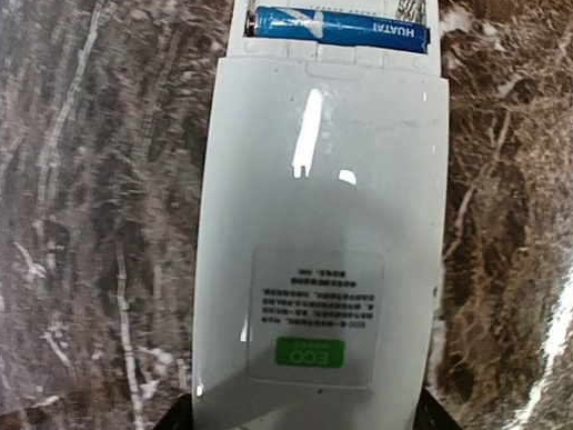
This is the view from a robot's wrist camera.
Operator: Checking: how far is the surface at x=53, y=143 from my camera right now? Round it. Answer in a sentence.
Robot: I'd estimate 25 cm.
Operator: From the camera, how far is the surface at x=451, y=315? Round it. Tell me briefly.
Robot: 12 cm from the camera.
Operator: Ranking the surface at x=87, y=223 and the surface at x=352, y=10 by distance from the camera, which comes out farther? Tell me briefly.
Robot: Probably the surface at x=87, y=223.
Operator: please estimate depth for the surface at x=359, y=178
Round it. Answer in a sentence.
Robot: The surface at x=359, y=178 sits about 8 cm away.
Operator: what is distance of the surface at x=548, y=225 to the camera
Round it. Answer in a sentence.
Robot: I'd say 10 cm.
Operator: Depth to the surface at x=174, y=108, please. Round it. Tell me briefly.
Robot: Roughly 18 cm from the viewpoint.
Operator: How far do you reckon the surface at x=352, y=10 is from the surface at x=451, y=315? Round it. Tell me briefly.
Robot: 10 cm or so.
Operator: distance from the surface at x=53, y=143 to the surface at x=359, y=178? Round it. Tell me briefly.
Robot: Best guess: 26 cm.
